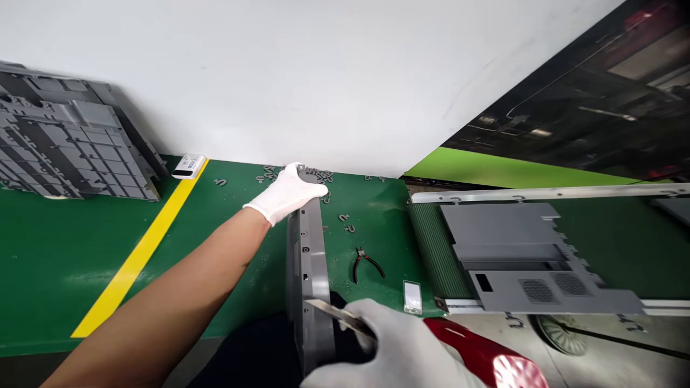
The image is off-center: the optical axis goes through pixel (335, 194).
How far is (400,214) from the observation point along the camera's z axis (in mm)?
777

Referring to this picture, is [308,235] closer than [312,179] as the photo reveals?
Yes

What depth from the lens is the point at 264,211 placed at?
0.228m

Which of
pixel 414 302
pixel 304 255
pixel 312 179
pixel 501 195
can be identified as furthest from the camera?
pixel 501 195

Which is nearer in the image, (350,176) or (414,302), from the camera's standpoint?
(414,302)

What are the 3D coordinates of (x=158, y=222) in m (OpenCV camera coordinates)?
(-0.565, 0.117, 0.548)

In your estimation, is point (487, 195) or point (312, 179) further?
point (487, 195)

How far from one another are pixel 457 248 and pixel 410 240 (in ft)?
0.610

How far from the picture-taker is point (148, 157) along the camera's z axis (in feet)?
1.785

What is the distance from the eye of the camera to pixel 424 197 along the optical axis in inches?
26.77

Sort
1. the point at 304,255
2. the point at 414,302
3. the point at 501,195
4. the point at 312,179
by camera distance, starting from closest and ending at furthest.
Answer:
1. the point at 304,255
2. the point at 312,179
3. the point at 414,302
4. the point at 501,195

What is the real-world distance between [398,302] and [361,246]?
0.826ft

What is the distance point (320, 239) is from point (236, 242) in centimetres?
10.6

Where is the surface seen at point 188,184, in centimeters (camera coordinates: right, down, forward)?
(-54.2, -5.4, 63.5)

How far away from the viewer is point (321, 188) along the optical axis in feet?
0.918

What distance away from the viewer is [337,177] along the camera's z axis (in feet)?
2.670

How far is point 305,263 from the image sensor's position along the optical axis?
0.224m

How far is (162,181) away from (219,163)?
207mm

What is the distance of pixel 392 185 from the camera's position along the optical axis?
0.871 meters

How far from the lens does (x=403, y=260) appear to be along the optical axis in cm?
64.9

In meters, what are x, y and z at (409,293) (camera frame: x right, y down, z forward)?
(0.255, 0.448, 0.587)

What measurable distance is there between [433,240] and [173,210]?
0.915 meters

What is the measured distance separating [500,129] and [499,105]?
0.225 metres
